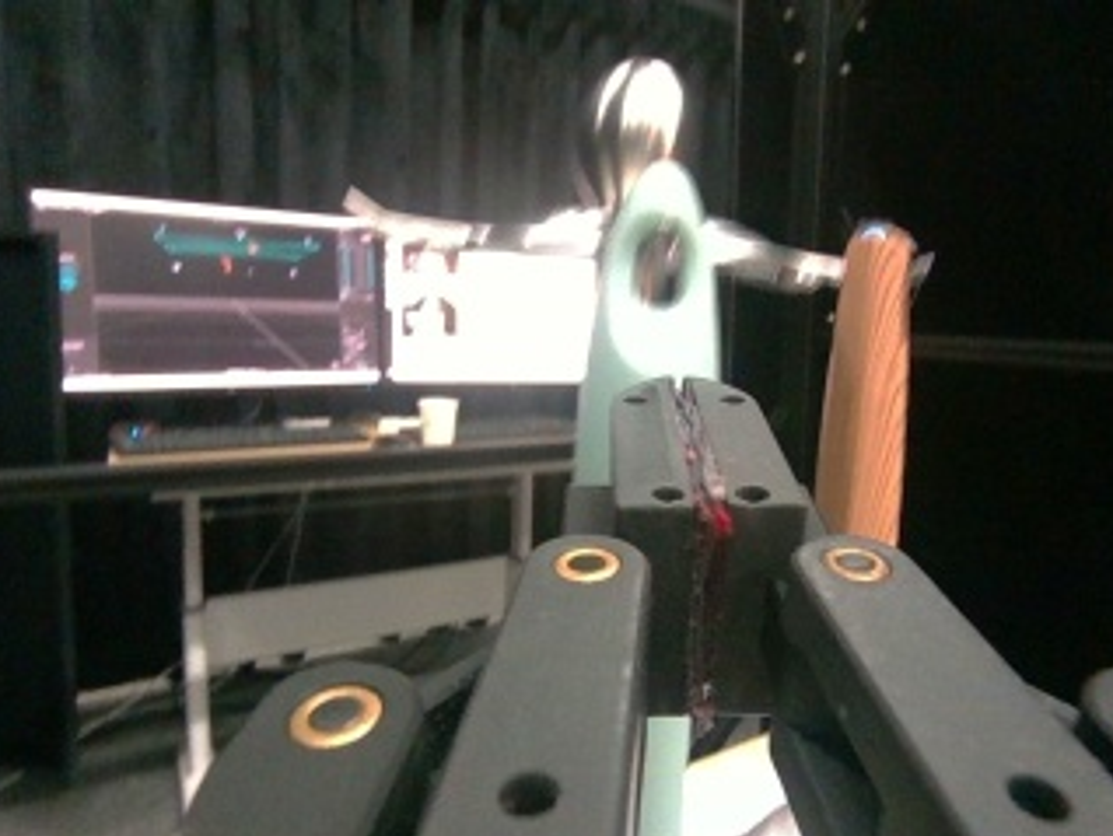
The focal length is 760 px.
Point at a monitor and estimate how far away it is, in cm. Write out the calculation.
Pixel: (215, 292)
Edge pixels: (206, 204), (206, 390)
Size in the image = 390 - 204 = 186 px
True size ~ 34.8 cm
Distance from the camera = focal length * true size / size in the image = 760 * 34.8 / 186 = 142.2 cm
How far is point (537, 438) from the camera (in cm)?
131.5
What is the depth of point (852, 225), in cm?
152.7
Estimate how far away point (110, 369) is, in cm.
136.3
